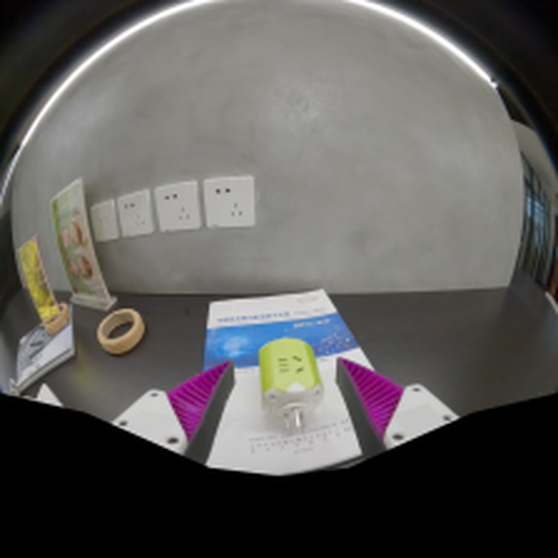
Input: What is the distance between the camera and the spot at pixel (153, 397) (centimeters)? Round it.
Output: 9 centimeters
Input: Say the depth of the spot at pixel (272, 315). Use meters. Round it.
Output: 0.35 meters
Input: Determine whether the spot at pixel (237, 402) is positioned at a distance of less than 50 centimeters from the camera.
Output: Yep
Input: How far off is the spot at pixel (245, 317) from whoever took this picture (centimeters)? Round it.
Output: 35 centimeters
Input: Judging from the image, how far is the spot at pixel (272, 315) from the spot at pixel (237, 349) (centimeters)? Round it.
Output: 9 centimeters
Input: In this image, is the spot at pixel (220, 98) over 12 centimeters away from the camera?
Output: Yep
